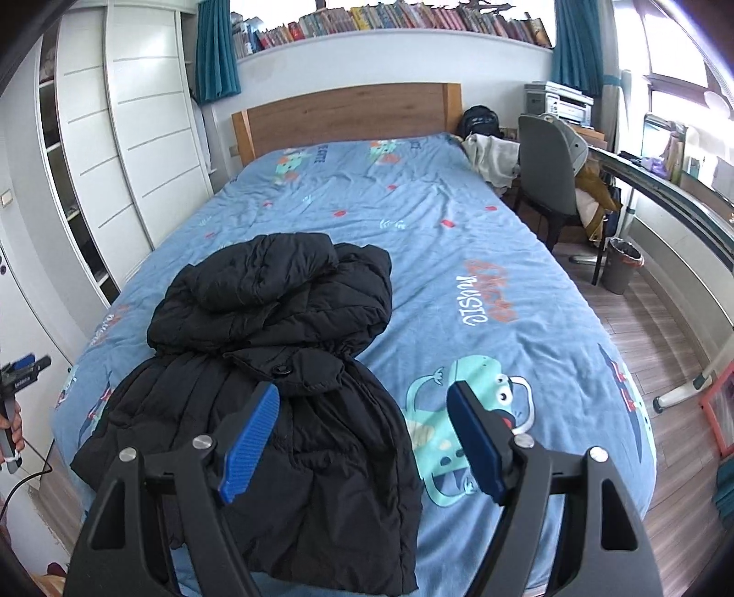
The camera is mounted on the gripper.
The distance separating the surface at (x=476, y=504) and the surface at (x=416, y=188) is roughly 1075 mm.
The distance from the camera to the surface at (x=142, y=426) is 330 mm.
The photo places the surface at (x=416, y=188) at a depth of 1056 mm.
